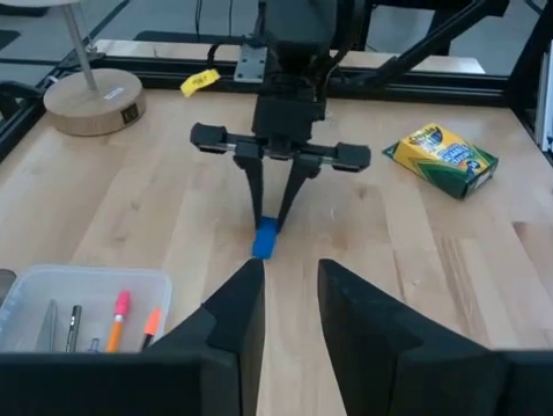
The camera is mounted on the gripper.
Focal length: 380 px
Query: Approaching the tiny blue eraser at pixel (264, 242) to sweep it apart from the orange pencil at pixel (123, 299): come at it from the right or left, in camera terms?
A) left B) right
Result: A)
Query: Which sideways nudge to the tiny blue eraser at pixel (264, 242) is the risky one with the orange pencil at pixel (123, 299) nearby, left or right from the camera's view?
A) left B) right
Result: A)
